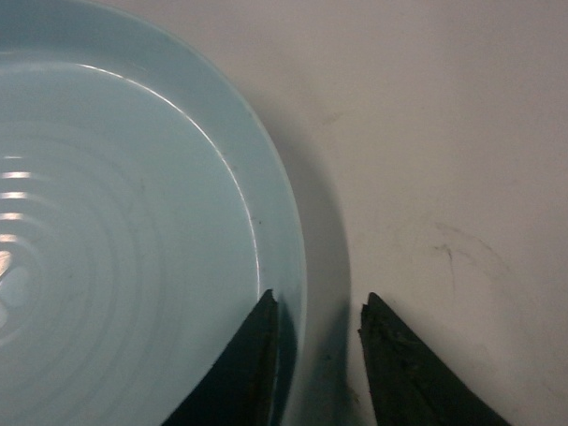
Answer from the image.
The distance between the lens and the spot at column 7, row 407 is 3.7 in.
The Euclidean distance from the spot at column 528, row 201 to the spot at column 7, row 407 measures 6.0 in.
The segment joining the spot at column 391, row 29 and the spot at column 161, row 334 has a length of 5.3 in.
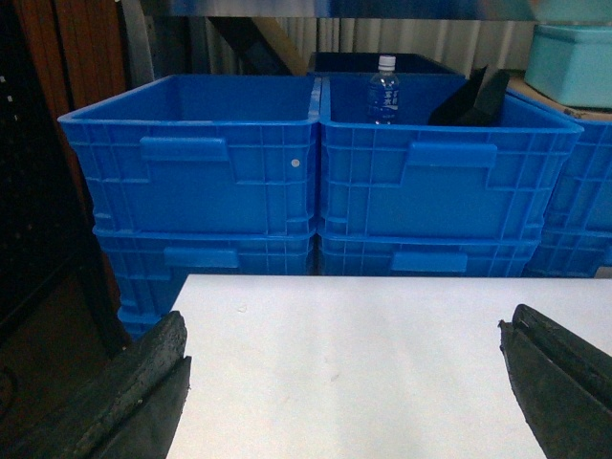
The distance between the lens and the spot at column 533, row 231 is 20.6 in.
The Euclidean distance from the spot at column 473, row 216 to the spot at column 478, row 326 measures 5.7 in.
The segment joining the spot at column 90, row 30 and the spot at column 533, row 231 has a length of 34.3 in.
